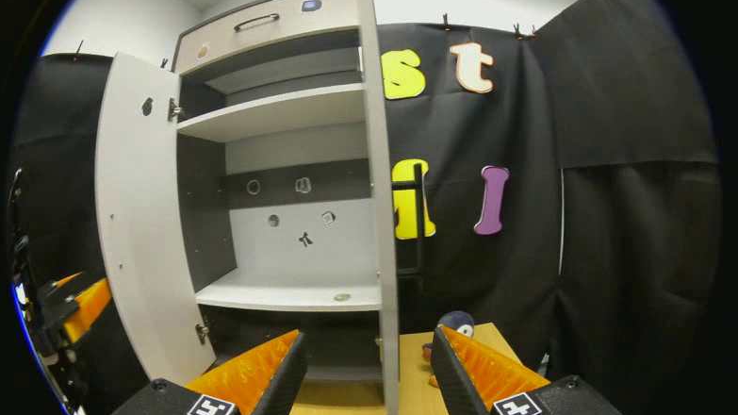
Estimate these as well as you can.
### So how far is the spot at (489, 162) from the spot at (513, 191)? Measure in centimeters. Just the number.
17

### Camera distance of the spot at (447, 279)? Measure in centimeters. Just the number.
112

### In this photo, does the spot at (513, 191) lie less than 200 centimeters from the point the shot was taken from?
Yes.

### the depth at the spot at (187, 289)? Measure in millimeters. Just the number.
585

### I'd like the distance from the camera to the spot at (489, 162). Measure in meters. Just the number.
1.07

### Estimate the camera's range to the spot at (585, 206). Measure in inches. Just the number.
36

